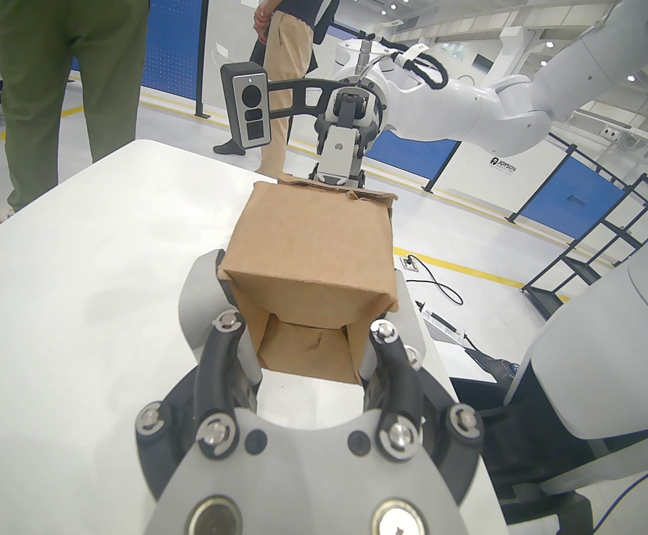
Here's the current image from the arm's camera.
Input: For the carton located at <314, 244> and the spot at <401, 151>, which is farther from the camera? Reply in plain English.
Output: Of the two, the carton located at <314, 244> and the spot at <401, 151>, the farther is the spot at <401, 151>.
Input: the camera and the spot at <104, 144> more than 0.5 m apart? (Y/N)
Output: Y
